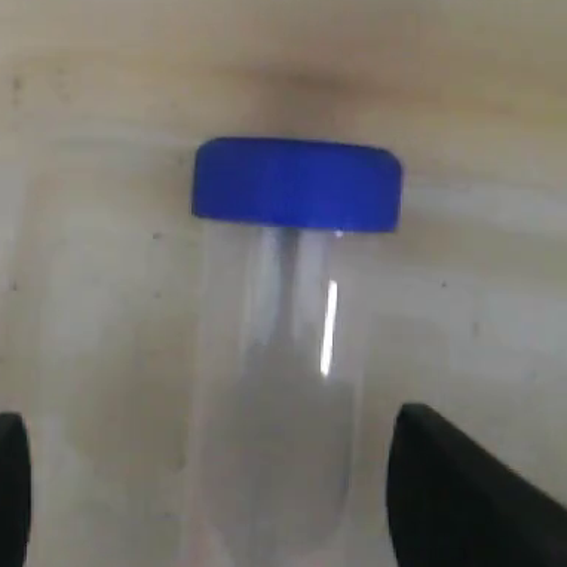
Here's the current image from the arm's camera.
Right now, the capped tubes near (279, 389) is 2.8 centimetres from the gripper tips.
